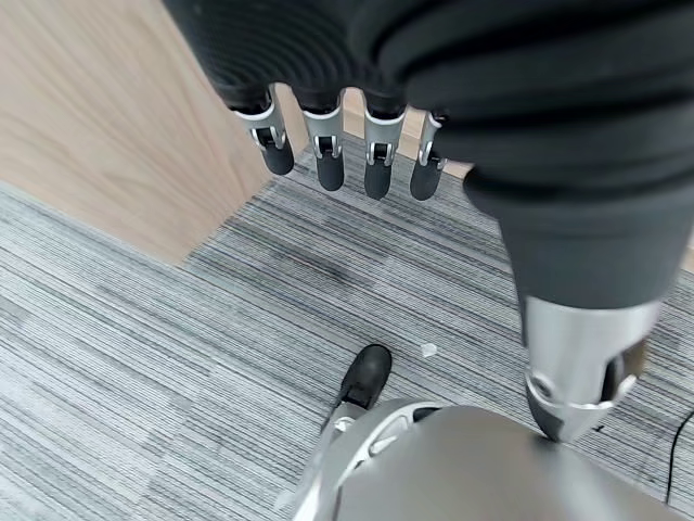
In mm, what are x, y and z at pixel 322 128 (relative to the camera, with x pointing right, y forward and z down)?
(-14, 151, -67)

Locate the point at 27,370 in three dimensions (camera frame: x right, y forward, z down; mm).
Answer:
(-571, 591, 159)

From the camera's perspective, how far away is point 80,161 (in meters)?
0.34

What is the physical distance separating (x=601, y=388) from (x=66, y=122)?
425 millimetres

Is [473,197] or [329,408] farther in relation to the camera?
[329,408]

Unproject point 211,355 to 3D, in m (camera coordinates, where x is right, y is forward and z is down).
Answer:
(-0.248, 0.592, 0.132)

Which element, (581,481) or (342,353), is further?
(342,353)

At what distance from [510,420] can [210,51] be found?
150 mm

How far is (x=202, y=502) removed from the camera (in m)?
0.54

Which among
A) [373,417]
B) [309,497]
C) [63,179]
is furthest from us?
[63,179]

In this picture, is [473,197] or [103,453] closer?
[473,197]

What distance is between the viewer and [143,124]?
366mm

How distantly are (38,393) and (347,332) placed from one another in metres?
0.54

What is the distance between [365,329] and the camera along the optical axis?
599mm

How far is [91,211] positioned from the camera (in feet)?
1.28

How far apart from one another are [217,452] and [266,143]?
55.9 centimetres

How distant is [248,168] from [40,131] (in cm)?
28.6

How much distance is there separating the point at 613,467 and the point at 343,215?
24.33 inches

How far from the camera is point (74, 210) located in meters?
0.37

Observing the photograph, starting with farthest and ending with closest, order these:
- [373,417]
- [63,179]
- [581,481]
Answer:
[63,179] > [373,417] > [581,481]

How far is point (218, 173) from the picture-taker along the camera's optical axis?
1.674 feet

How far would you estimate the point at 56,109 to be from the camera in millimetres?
295

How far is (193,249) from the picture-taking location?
0.59 meters
